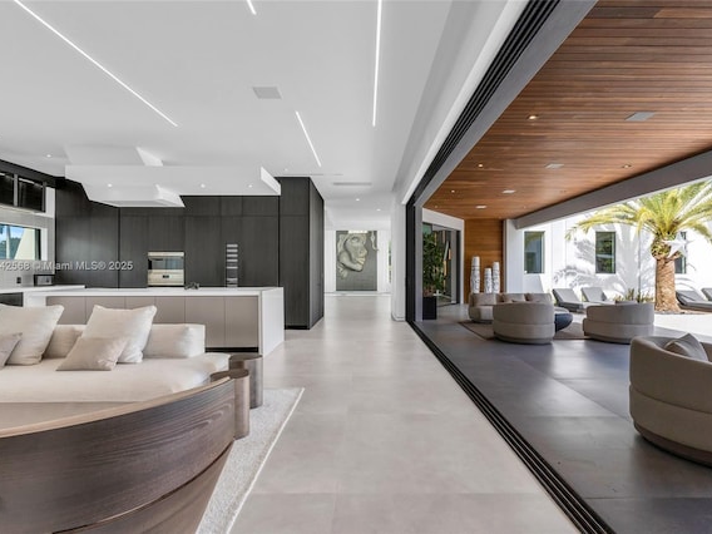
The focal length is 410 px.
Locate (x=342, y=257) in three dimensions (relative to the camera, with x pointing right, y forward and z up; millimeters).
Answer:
(-587, 19388, 441)

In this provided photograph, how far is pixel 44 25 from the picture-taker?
3257mm

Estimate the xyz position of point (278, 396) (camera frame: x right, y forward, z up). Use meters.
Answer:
(-0.73, 4.01, -1.24)

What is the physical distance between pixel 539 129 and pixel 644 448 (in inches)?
147

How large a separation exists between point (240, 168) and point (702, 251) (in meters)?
15.4

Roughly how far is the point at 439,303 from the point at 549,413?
429 inches

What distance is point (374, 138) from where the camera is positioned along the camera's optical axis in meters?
5.93

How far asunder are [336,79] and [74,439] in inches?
153

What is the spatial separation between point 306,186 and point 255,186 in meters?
2.43

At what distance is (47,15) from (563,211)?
10.6m

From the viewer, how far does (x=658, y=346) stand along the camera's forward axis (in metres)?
3.16

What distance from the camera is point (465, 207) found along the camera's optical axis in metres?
11.5

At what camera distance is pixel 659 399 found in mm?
2782

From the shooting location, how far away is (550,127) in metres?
4.94

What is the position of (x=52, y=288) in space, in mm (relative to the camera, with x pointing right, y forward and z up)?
(-4527, 6392, -327)

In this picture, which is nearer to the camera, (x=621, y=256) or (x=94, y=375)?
(x=94, y=375)

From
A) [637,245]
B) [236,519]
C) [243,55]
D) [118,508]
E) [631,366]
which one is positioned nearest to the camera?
[118,508]

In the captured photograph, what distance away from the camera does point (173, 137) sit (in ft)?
19.4

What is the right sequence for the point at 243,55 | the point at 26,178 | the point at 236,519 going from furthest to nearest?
the point at 26,178 → the point at 243,55 → the point at 236,519

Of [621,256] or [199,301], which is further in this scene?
[621,256]

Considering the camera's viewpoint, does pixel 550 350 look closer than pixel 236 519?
No

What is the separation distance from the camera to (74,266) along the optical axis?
333 inches

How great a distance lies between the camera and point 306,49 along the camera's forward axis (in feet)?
11.6
